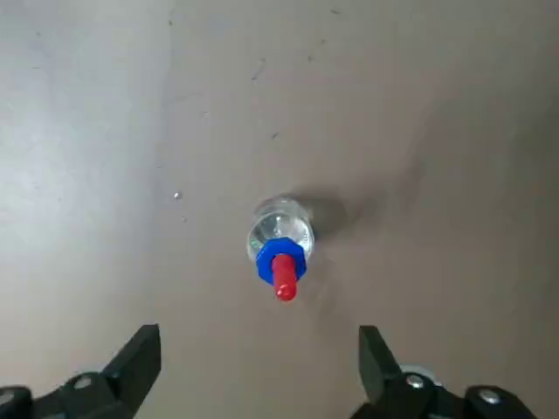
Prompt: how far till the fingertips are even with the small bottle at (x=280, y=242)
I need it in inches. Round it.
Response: Roughly 3 inches ahead of the tips.

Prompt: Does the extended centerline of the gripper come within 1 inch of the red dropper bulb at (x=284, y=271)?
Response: Yep.

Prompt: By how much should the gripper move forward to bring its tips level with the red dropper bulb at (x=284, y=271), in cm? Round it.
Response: It's 6 centimeters.

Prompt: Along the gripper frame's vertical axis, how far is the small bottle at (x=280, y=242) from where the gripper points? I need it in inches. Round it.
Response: You'd move 1 inch up.

